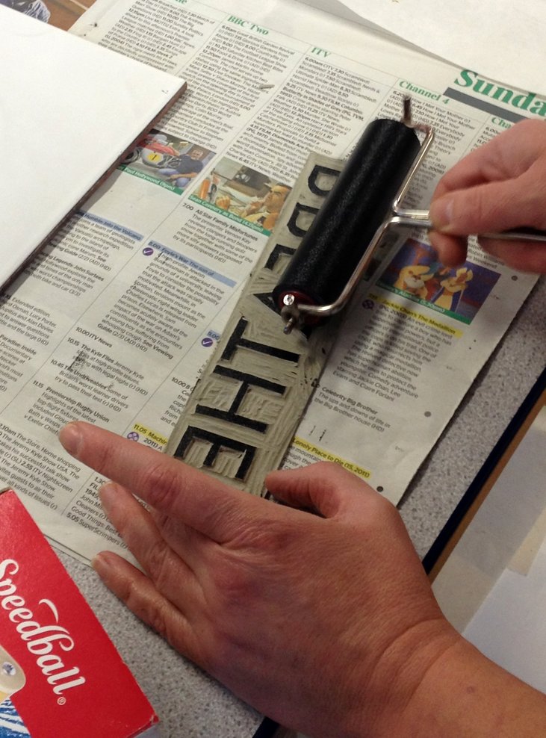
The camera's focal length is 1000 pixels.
What depth does the camera see the black rubber roller @ (350, 214) at? No need to be exact. Spell it out.
forty-two centimetres

